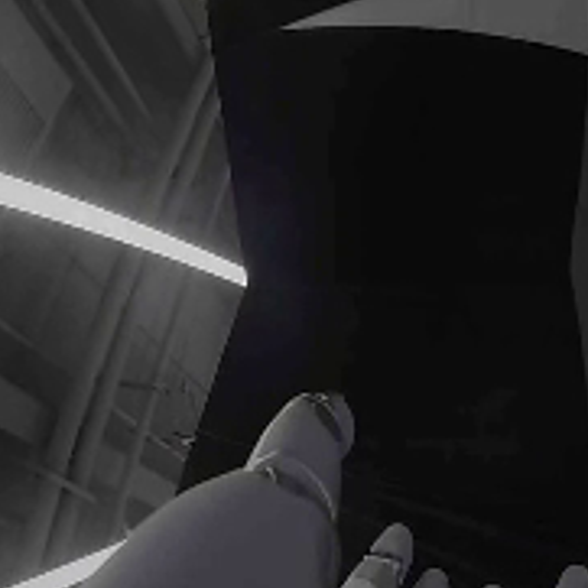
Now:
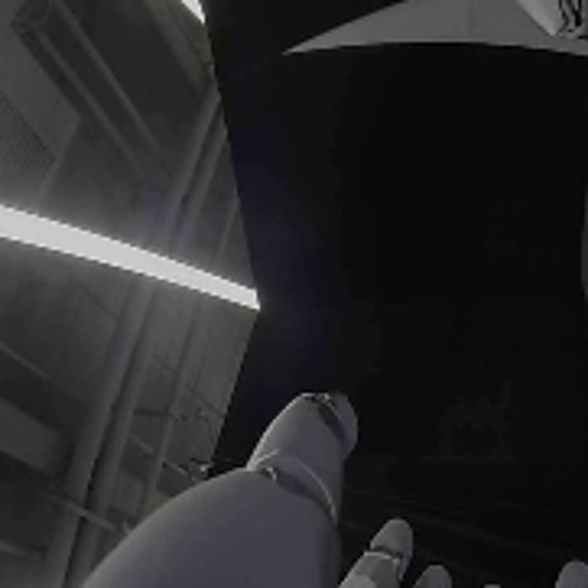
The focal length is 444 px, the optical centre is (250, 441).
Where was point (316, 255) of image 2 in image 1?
[306, 234]
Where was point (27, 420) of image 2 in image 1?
[10, 388]
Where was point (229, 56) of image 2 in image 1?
[225, 29]
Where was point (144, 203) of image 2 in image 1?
[134, 173]
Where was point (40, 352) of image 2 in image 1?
[25, 320]
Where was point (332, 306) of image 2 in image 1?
[320, 287]
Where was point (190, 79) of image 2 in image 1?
[185, 50]
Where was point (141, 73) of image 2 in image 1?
[135, 42]
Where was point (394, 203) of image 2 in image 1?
[386, 186]
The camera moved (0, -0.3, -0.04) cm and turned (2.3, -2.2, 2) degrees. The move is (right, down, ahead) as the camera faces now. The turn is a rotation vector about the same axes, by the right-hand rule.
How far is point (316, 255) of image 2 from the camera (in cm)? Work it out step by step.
Match in image 1: (306, 234)
Lens distortion: too large to triangulate
Depth by eye ~ 149.9 cm
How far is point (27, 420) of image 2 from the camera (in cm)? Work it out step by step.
Match in image 1: (10, 388)
Lens distortion: too large to triangulate
Depth by eye ~ 213.0 cm
